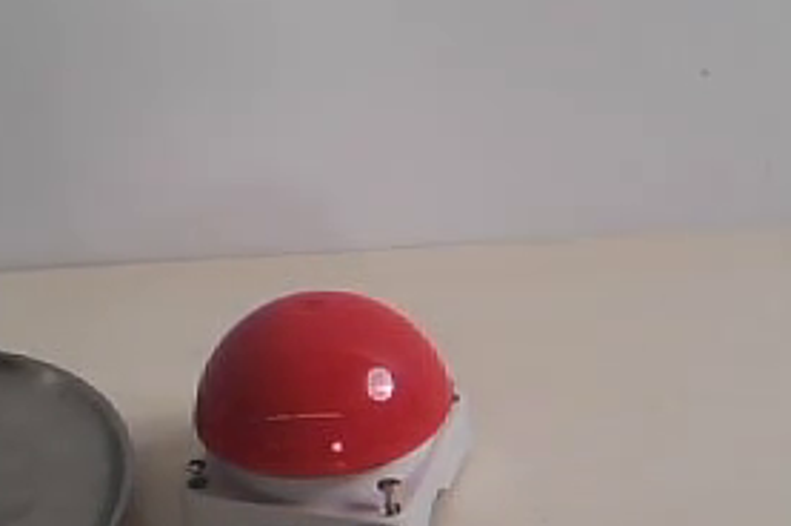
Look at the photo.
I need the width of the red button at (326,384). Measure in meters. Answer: 0.09 meters
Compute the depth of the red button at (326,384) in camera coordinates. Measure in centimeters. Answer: 47 centimeters
